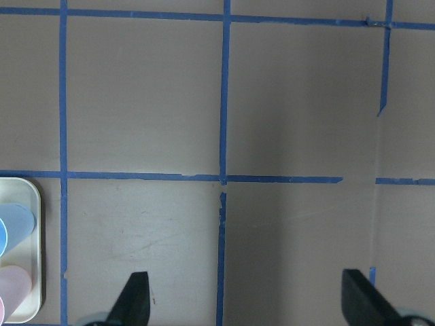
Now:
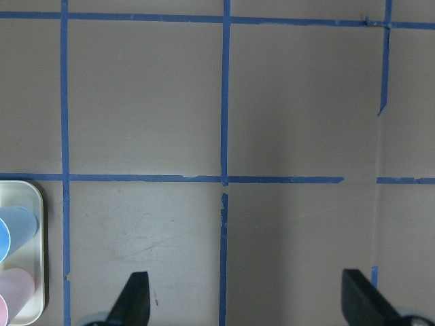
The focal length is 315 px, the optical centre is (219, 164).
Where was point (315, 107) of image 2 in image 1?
[315, 107]
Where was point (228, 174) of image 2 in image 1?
[227, 174]
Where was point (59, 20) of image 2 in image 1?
[58, 17]
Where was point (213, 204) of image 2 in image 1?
[212, 203]
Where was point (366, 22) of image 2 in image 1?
[366, 21]
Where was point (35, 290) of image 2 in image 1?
[32, 287]
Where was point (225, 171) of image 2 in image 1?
[223, 170]
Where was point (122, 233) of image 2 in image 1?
[120, 232]
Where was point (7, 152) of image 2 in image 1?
[5, 149]
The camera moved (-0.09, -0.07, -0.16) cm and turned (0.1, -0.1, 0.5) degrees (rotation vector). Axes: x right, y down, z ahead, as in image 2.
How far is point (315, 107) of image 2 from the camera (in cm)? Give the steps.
Same point in image 1: (315, 107)
Lens distortion: small
With the camera's turn undone = (315, 107) rotated by (-0.1, 0.1, -0.5) degrees = (315, 107)
Disparity in x = 315 − 315 = 0 px, too small to triangulate
Depth by eye ≈ 47.9 cm
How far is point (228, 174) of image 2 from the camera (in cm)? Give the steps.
Same point in image 1: (227, 174)
Lens distortion: small
With the camera's turn undone = (227, 174) rotated by (-0.1, 0.1, -0.5) degrees = (228, 174)
Disparity in x = 228 − 228 = 0 px, too small to triangulate
Depth by eye ≈ 48.0 cm
